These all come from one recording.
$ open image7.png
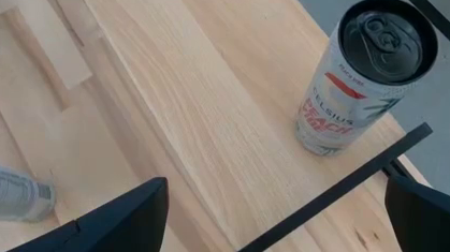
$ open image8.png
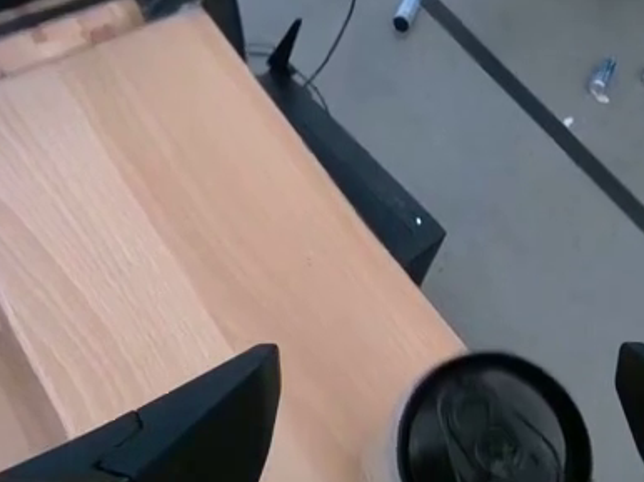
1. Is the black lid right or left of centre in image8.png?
right
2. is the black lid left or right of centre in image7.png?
right
